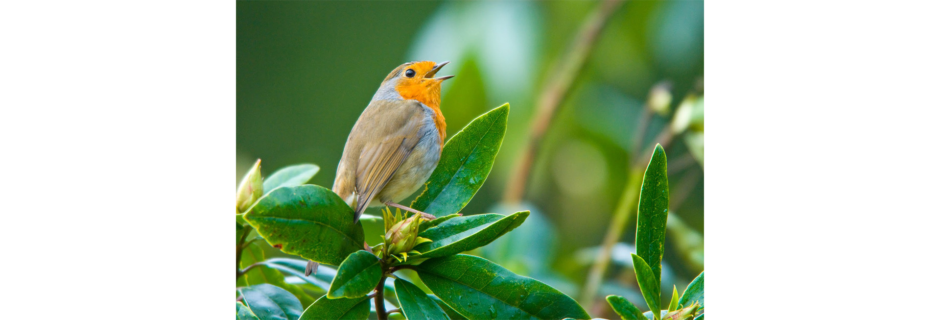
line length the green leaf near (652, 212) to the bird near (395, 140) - 0.181 m.
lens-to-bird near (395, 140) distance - 0.558 m.
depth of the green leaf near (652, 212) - 0.483 m.
